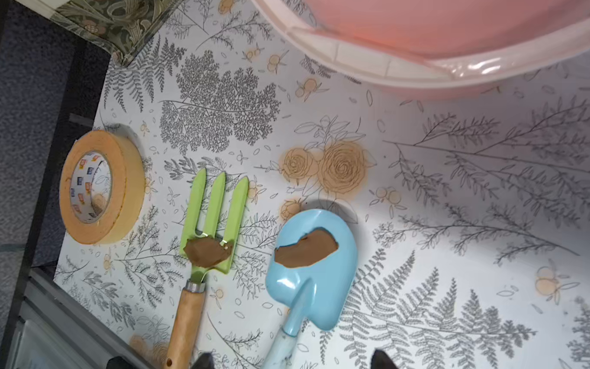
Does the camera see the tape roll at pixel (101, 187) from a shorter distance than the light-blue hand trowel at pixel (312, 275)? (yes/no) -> No.
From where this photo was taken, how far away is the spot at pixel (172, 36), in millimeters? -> ~354 millimeters.
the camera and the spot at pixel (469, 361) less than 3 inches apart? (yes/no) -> No.
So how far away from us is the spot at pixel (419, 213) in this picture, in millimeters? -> ~220 millimeters.
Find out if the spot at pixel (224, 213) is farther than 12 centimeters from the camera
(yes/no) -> Yes.
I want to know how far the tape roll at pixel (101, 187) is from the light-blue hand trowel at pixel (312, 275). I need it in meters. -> ~0.291 meters.
